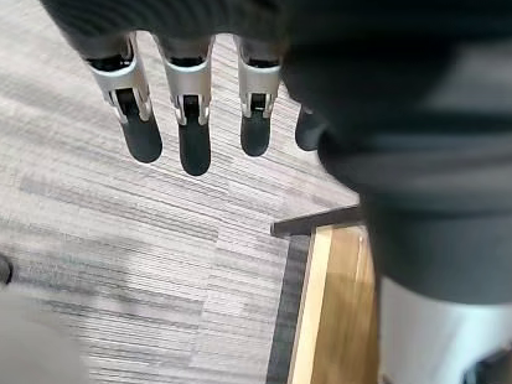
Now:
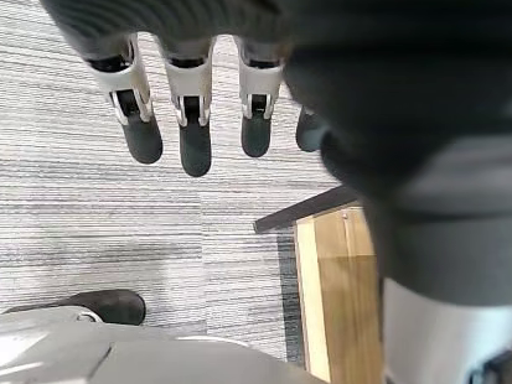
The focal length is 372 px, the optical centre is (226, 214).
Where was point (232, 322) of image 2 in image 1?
[228, 313]
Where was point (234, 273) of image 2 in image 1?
[242, 266]
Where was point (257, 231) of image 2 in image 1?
[272, 232]
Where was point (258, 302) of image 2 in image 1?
[256, 301]
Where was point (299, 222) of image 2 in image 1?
[317, 232]
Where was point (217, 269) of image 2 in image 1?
[227, 258]
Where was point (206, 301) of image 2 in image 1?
[209, 285]
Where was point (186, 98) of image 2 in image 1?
on the gripper
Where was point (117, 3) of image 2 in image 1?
on the gripper
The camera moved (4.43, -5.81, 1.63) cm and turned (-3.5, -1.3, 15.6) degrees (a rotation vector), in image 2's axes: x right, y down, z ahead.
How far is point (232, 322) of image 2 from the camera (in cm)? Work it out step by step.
Same point in image 1: (228, 313)
Lens distortion: small
With the camera's turn undone = (228, 313) rotated by (3.5, 1.3, -15.6) degrees = (259, 284)
Parallax in y = 284 - 322 = -38 px
Pixels from centre = 284 - 214 = 70 px
Depth = (focal length * move down - pixels from centre * move ahead) / parallax = (372 * (-5.81) - 70 * 1.63) / (-38) = (-2161.32 - 114.1) / (-38) = -2275.42 / (-38) = 59.9 cm
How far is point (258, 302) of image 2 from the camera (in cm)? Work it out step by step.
Same point in image 1: (256, 301)
Lens distortion: small
With the camera's turn undone = (256, 301) rotated by (3.5, 1.3, -15.6) degrees = (283, 266)
Parallax in y = 266 - 302 = -36 px
Pixels from centre = 266 - 214 = 52 px
Depth = (focal length * move down - pixels from centre * move ahead) / parallax = (372 * (-5.81) - 52 * 1.63) / (-36) = (-2161.32 - 84.76) / (-36) = -2246.08 / (-36) = 62.4 cm
